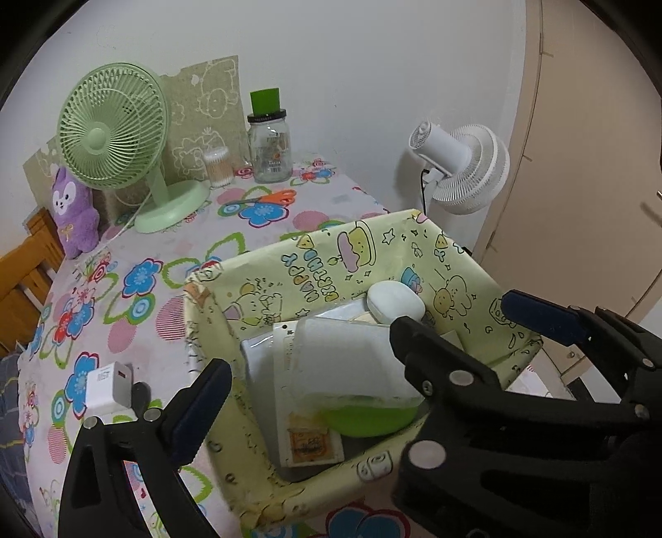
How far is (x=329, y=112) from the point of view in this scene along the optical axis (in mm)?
517

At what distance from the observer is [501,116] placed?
685 millimetres

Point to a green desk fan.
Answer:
(112, 133)

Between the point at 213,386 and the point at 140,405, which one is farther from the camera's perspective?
the point at 140,405

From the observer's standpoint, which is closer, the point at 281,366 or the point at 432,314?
the point at 281,366

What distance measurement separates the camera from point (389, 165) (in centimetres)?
70.5

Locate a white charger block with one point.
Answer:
(109, 387)

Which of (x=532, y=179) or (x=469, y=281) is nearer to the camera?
(x=469, y=281)

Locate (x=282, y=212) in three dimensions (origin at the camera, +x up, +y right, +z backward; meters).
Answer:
(0.120, -0.080, -0.378)

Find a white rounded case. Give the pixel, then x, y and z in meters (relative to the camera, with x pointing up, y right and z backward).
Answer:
(395, 302), at (-0.012, 0.053, -0.213)

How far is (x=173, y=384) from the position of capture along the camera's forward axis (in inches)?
7.78

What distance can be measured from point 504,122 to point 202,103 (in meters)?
1.091

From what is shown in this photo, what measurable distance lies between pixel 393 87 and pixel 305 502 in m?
0.787

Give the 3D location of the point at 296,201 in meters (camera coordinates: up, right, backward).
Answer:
(0.145, -0.063, -0.401)

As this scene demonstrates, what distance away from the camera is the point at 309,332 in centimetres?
15.8

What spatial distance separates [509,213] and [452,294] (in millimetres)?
1085

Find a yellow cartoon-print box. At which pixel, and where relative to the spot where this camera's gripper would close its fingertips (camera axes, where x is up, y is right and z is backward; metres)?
(331, 257), offset (0.059, -0.002, -0.064)

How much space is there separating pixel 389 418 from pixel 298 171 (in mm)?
483

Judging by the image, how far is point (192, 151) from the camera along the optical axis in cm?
44.2

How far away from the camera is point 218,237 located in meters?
0.341

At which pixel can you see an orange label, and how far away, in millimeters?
(308, 443), 147 millimeters

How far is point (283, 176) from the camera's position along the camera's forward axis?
447mm

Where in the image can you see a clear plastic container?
(348, 360)
